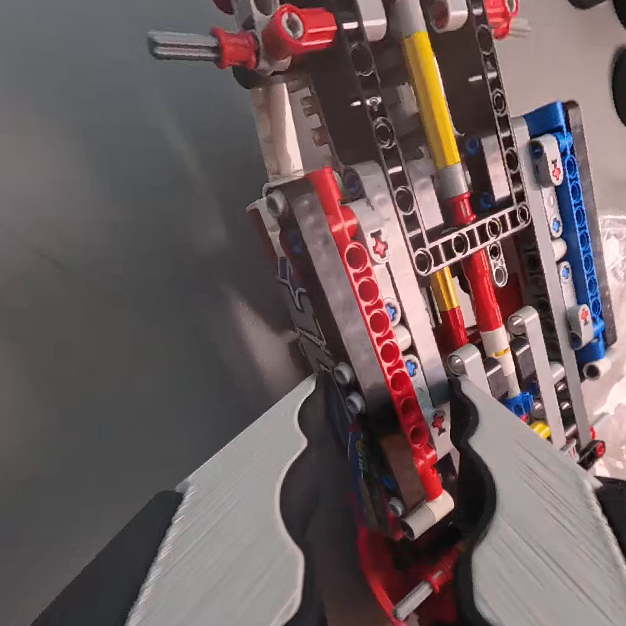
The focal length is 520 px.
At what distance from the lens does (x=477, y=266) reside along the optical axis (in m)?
0.153

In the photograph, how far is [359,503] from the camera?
0.151 meters

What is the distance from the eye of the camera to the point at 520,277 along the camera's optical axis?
171 millimetres

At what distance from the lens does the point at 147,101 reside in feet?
0.591

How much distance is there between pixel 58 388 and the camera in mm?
157

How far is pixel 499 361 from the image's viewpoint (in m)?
0.156

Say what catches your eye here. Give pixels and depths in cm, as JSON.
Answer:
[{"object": "brick car chassis", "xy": [419, 161], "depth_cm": 14.9}]

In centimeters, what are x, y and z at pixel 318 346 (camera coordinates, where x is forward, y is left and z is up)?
(14.2, -0.3, -1.0)

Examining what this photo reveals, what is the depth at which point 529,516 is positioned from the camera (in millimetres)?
78

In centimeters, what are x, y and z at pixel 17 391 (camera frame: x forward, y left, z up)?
(15.2, 7.7, -2.4)

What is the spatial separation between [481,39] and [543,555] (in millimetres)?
139

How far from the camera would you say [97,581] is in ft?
0.246

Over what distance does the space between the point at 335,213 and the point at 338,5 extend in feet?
0.141
